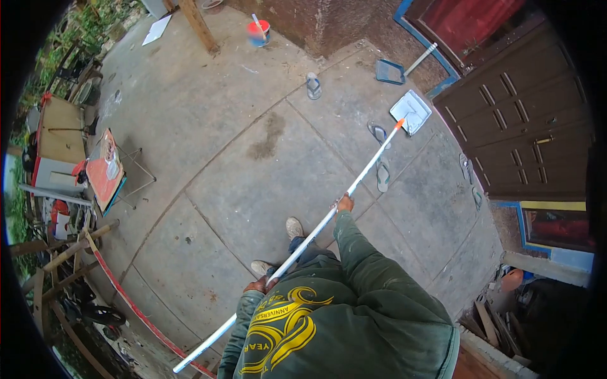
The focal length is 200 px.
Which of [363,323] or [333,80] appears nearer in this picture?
[363,323]

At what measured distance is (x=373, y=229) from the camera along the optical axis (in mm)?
1325

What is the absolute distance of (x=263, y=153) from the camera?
131.7 cm

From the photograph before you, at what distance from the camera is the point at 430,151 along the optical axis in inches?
53.74

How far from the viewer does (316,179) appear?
1.334 metres

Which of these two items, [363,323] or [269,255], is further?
[269,255]

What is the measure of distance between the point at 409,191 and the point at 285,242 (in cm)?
99.3

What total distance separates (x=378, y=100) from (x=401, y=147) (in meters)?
0.420

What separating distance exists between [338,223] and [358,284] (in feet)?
0.847

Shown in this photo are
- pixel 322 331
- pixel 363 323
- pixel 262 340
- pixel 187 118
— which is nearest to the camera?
pixel 363 323

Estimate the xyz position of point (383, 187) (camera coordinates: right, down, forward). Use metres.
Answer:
(0.581, -0.026, 1.316)

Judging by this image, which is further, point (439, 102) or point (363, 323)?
point (439, 102)

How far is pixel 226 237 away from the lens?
4.203 feet

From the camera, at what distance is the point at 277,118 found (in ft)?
4.285

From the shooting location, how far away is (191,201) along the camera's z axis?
126.8 cm

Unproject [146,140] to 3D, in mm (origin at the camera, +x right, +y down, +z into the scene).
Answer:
(-1414, -458, 1295)

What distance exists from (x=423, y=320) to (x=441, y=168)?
162.3 centimetres

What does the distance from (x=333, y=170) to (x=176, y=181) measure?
117.2 cm

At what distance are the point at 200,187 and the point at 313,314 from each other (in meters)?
1.280

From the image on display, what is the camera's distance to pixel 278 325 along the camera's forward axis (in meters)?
0.296

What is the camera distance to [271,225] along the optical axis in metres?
1.300

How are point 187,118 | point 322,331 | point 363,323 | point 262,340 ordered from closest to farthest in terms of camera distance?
point 363,323, point 322,331, point 262,340, point 187,118

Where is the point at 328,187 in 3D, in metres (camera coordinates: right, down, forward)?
(0.174, -0.027, 1.323)
